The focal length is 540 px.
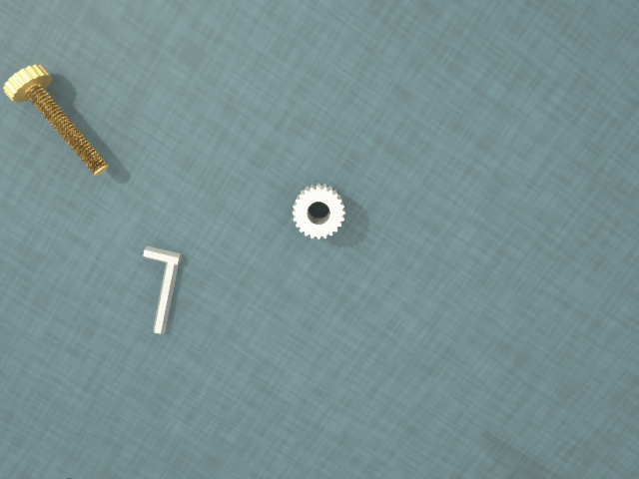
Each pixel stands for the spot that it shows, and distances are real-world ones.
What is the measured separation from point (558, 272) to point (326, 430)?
0.172 m

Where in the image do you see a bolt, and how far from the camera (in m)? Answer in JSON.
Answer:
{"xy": [36, 92], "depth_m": 0.286}

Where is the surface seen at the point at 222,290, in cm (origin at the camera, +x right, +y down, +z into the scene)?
(-5.8, 3.1, 32.3)

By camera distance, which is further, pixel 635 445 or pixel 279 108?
pixel 635 445

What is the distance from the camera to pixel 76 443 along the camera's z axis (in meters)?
0.344

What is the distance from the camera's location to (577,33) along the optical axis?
29.4 centimetres

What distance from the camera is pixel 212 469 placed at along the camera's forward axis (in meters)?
0.347

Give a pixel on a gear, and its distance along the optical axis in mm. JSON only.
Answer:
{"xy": [320, 223], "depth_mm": 297}

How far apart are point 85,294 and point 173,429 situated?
0.101 metres

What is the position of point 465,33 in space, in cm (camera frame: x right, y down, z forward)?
(8.0, -11.2, 29.4)

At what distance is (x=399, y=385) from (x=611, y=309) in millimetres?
135

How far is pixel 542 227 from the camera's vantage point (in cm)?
31.5

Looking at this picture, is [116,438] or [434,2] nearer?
[434,2]

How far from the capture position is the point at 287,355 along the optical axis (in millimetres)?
332

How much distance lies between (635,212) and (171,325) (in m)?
0.282

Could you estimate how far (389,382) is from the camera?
0.335 m

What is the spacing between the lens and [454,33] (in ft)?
0.965

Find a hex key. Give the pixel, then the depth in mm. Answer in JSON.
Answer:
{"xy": [166, 283], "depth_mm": 316}

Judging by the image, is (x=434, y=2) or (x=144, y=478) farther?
(x=144, y=478)

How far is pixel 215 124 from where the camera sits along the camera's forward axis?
11.97 inches
